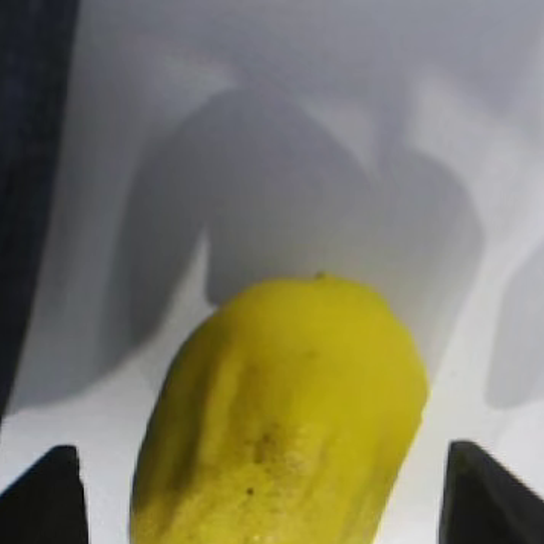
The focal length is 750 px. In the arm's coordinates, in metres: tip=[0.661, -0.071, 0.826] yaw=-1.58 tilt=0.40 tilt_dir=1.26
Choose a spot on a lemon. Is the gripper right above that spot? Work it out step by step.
Lemon: pixel (276, 479)
Going straight down, the gripper lands at: (258, 494)
Error right in the picture ~ 0.004 m
Error up in the picture ~ 0.006 m
Picture right, in the arm's axes = (cos(yaw), sin(yaw)) = (cos(-1.58), sin(-1.58)) = (-0.009, -1.000)
Picture up, in the arm's axes = (-sin(yaw), cos(yaw)) = (1.000, -0.009)
Move = error right * picture right + error up * picture up = 0.004 * (-0.009, -1.000) + 0.006 * (1.000, -0.009) = (0.006, -0.004) m
New position = tip + move = (0.661, -0.071) + (0.006, -0.004) = (0.667, -0.075) m
Length of the move = sqrt(0.006**2 + (-0.004)**2) = 0.007 m
Lined up (within 0.02 m)? 0.007 < 0.02, so yes
